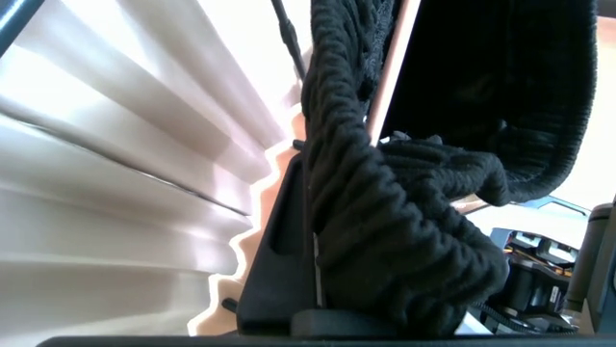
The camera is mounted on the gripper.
Q1. How far does the point at (525, 297) sit from the point at (28, 324)? Measure in centimeters. Digits only.
A1. 119.4

Q2. How far does the point at (540, 284) sit from the point at (28, 235)? Measure in centimeters. Digits only.
A2. 120.7

Q3. How far does the point at (50, 232) sit from the point at (22, 257)? Measure in centimeters. Digits only.
A3. 5.4

Q4. I'm trying to tell which is farther from the camera, the point at (525, 297) or the point at (28, 235).
A4. point at (525, 297)

